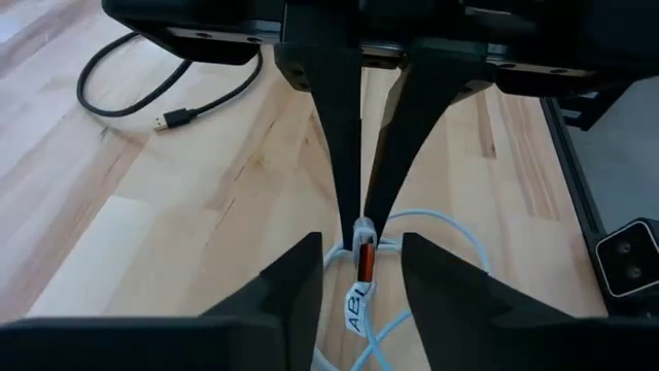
### Would you say pixel <137, 194> is behind pixel <216, 120>, depth-wise, from the camera's view? Yes or no?
No.

### Could you figure out which of pixel <302, 334> and pixel <577, 100> is farther away?
Pixel <577, 100>.

### I'm trying to tell which is farther from the camera, pixel <531, 221> or pixel <548, 126>.
Pixel <548, 126>.

